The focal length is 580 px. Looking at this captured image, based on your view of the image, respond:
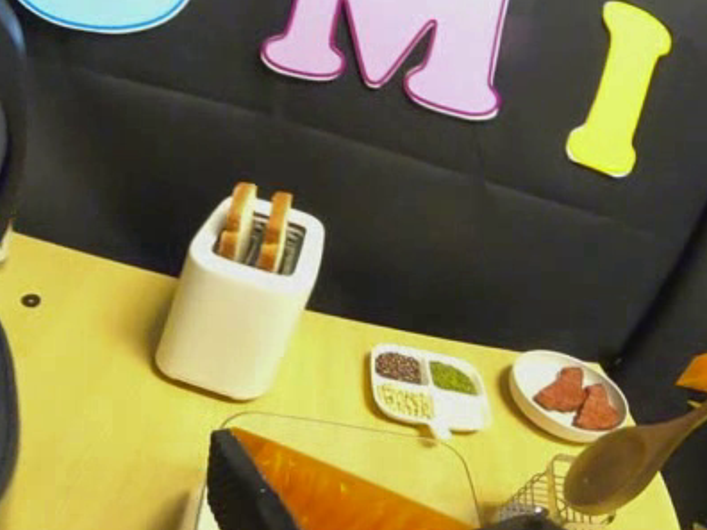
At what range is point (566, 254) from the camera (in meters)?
0.926

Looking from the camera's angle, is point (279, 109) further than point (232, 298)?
Yes

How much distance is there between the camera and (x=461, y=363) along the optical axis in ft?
2.573

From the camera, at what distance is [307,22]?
0.701 m

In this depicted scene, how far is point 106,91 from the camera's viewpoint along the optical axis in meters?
0.692

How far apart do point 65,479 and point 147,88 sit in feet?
1.886

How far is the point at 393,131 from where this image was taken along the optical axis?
788 millimetres

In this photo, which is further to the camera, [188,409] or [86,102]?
[86,102]

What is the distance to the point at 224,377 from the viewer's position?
1.838 feet

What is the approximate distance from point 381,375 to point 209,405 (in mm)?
222

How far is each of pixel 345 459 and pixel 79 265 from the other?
46.4 cm

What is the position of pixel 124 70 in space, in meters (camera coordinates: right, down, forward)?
(-0.299, -0.302, 0.685)

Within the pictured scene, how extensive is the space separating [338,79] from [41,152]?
44.3 cm

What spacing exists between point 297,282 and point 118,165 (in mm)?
391

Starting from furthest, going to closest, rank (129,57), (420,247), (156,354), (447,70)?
(420,247)
(447,70)
(129,57)
(156,354)

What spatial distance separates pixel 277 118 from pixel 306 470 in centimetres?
68.8

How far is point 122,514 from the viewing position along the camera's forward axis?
1.286ft

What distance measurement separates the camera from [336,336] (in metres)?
0.773

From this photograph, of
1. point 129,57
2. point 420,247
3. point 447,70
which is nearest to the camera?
point 129,57

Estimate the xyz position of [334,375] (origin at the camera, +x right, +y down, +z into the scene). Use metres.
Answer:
(-0.015, 0.149, 0.688)

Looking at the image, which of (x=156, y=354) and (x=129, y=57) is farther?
(x=129, y=57)

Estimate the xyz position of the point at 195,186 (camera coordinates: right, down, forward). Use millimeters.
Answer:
(-222, -126, 776)

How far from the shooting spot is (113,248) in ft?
2.608
